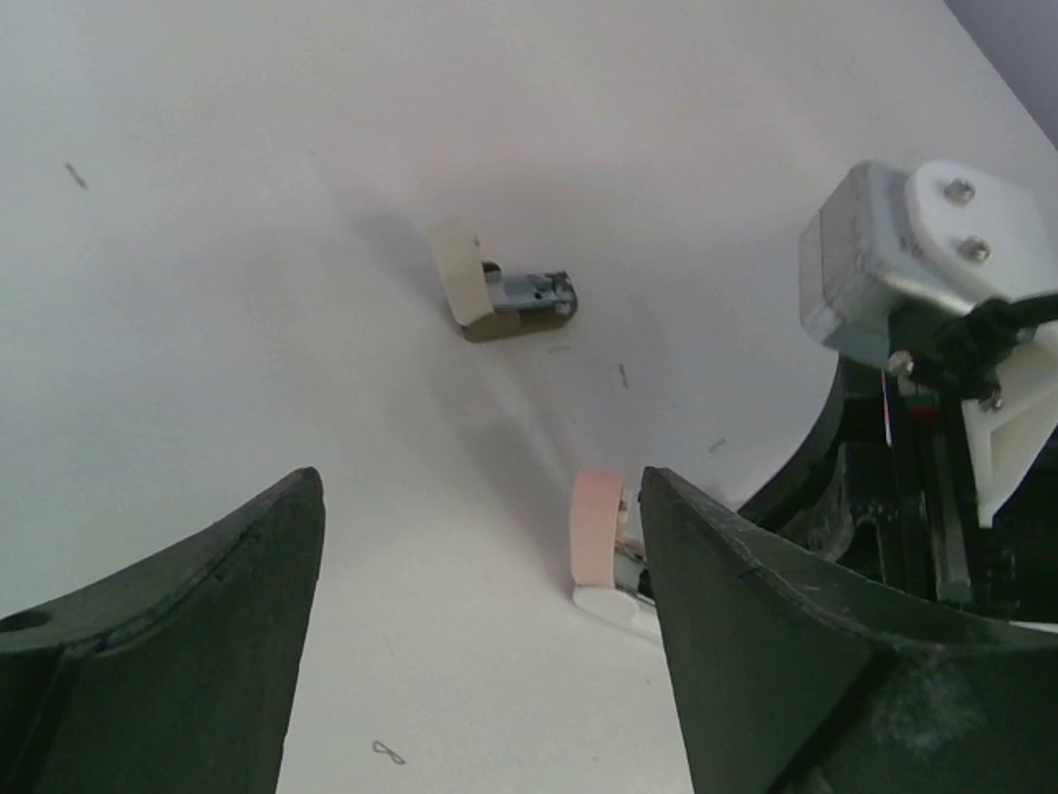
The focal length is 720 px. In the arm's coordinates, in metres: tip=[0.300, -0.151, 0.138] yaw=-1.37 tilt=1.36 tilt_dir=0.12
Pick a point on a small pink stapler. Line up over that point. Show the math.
Small pink stapler: at (610, 583)
Going straight down, the gripper lands at: (361, 602)
Offset right in the image ≈ 0.087 m
Offset up in the image ≈ 0.008 m
Image right, in the arm's axes = (cos(yaw), sin(yaw)) = (cos(-1.37), sin(-1.37)) = (0.199, -0.980)
Image up, in the arm's axes = (-sin(yaw), cos(yaw)) = (0.980, 0.199)
Move = offset right * image right + offset up * image up = 0.087 * (0.199, -0.980) + 0.008 * (0.980, 0.199) = (0.025, -0.084) m
Target = tip + move = (0.300, -0.151) + (0.025, -0.084) = (0.325, -0.235) m
Length of the move = sqrt(0.025^2 + (-0.084)^2) = 0.088 m
Lined up before the move (within 0.02 m)? 0.088 >= 0.02, so no
